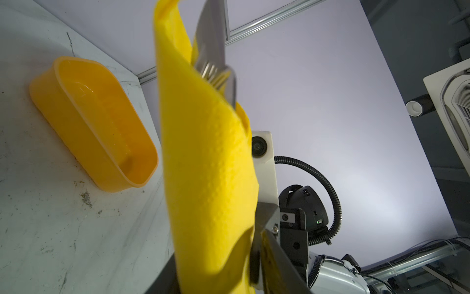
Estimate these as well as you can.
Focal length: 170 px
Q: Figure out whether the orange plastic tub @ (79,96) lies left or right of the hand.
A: left
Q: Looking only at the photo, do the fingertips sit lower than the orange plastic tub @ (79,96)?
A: yes
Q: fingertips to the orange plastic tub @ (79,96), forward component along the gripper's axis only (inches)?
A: 11.4
